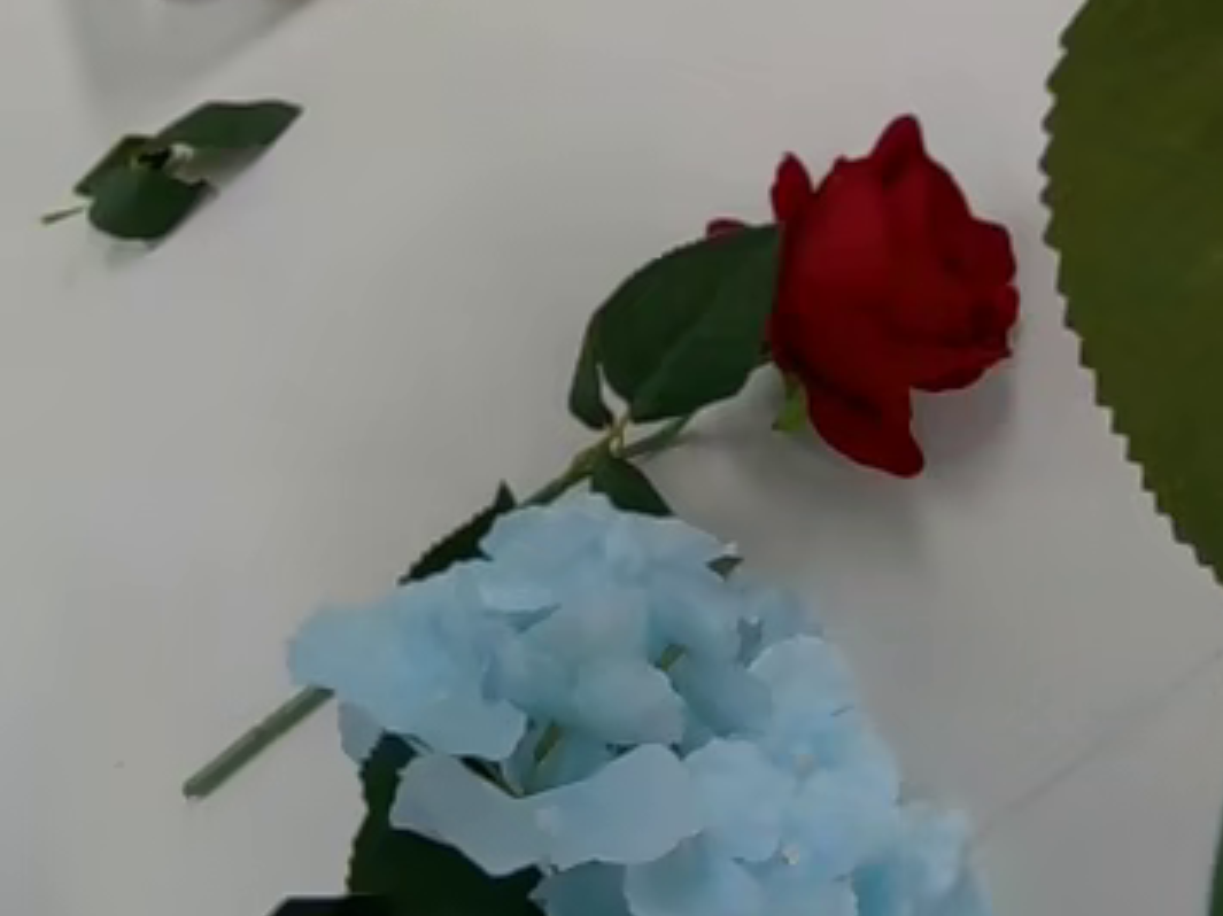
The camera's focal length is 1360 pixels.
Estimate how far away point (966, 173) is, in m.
0.440
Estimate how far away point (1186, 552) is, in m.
0.351
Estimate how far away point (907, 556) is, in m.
0.381
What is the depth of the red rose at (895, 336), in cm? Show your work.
True span ≈ 10.0 cm
Edges: (895, 122), (895, 473)
Span in the image = 473 − 122 = 351 px
Depth = focal length × true span / span in the image = 1360 × 10.0 / 351 = 38.7 cm
